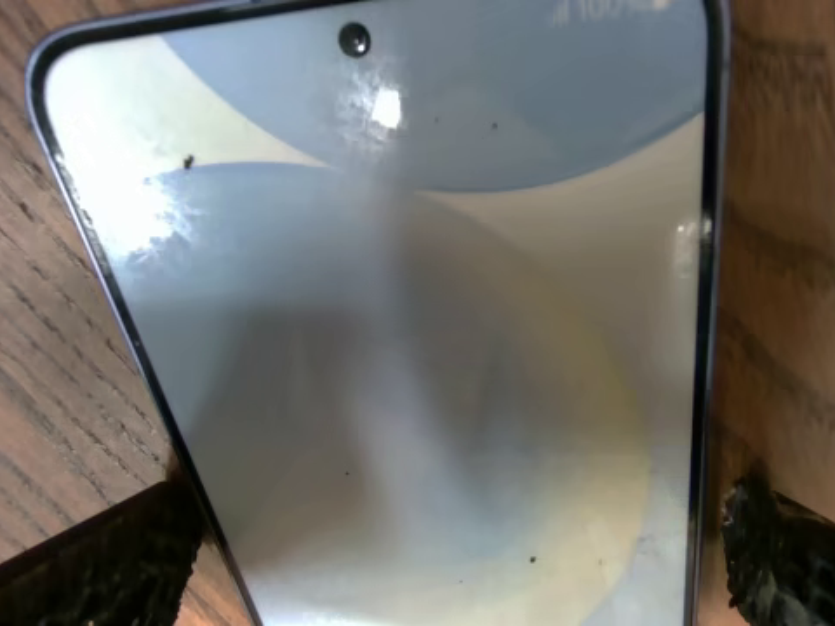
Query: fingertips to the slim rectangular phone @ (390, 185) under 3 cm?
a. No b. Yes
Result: a. No
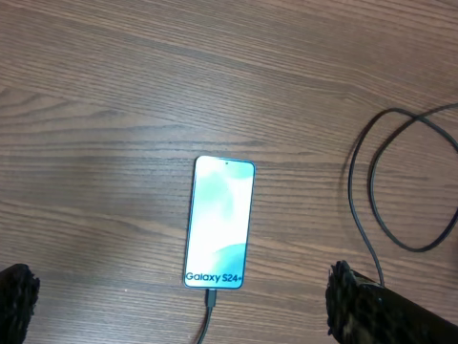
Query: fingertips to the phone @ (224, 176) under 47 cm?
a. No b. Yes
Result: b. Yes
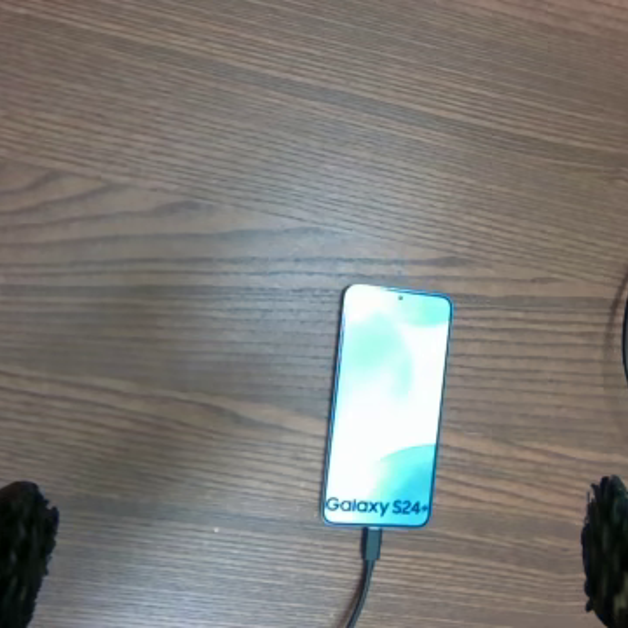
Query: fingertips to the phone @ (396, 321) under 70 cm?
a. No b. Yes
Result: b. Yes
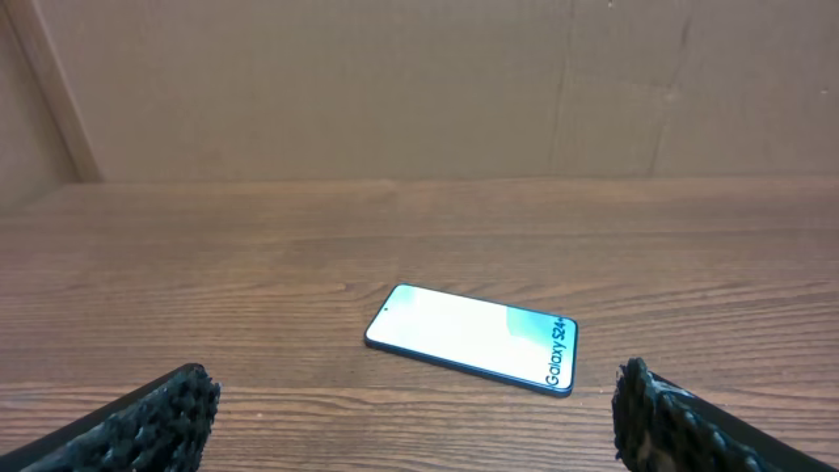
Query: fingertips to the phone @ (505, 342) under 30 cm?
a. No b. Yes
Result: b. Yes
